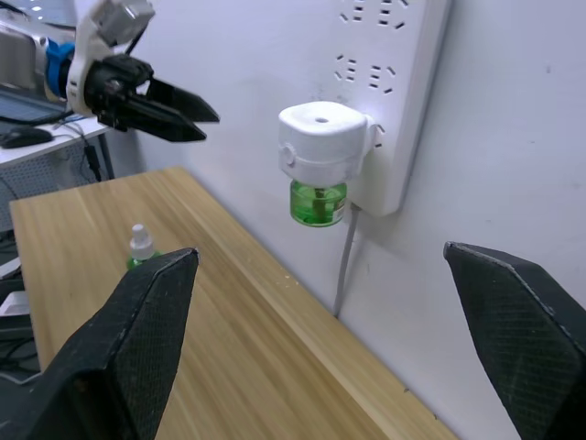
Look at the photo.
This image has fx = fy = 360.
> Along the viewing direction, how far away is point column 286, row 363?
A. 27.3 inches B. 47.9 inches C. 8.9 inches D. 15.5 inches
D
> Tell me if point column 347, row 101 is nearer to the camera than 6 inches.
A. No B. Yes
A
> distance camera the heater seen at column 320, row 141
A. 4.9 inches B. 8.9 inches
B
> How far into the scene is point column 105, row 237, counting from the camera?
A. 82.4 inches B. 21.6 inches C. 42.1 inches D. 161.0 inches
B
> I need to know: is point column 70, row 318 nearer the camera than point column 35, row 68 is?
A. Yes B. No
B
> How far away from the viewer does point column 120, row 60 sit?
A. 22.5 inches B. 6.5 inches C. 12.1 inches D. 42.0 inches
C
